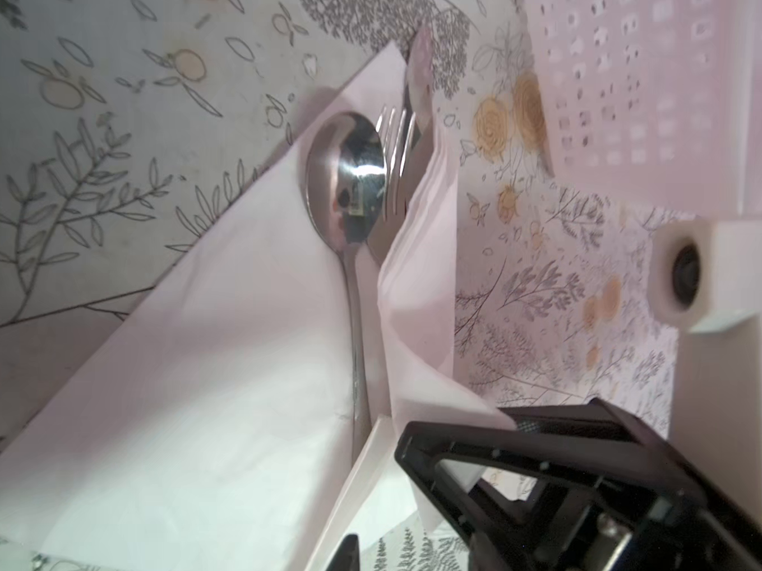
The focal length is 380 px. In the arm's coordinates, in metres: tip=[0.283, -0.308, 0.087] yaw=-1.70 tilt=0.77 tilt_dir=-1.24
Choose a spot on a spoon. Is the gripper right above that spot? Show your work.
Spoon: pixel (344, 164)
Where the gripper would land: (287, 453)
Error right in the image ≈ 0.026 m
Error up in the image ≈ 0.106 m
Image right, in the arm's axes = (cos(yaw), sin(yaw)) = (cos(-1.70), sin(-1.70)) = (-0.129, -0.992)
Image up, in the arm's axes = (-sin(yaw), cos(yaw)) = (0.992, -0.129)
Move = error right × image right + error up × image up = 0.026 × (-0.129, -0.992) + 0.106 × (0.992, -0.129) = (0.102, -0.039) m
Target = tip + move = (0.283, -0.308) + (0.102, -0.039) = (0.385, -0.347) m
Distance to move = √(0.102² + (-0.039)²) = 0.109 m
Lined up (within 0.02 m)? 0.109 ≥ 0.02, so no
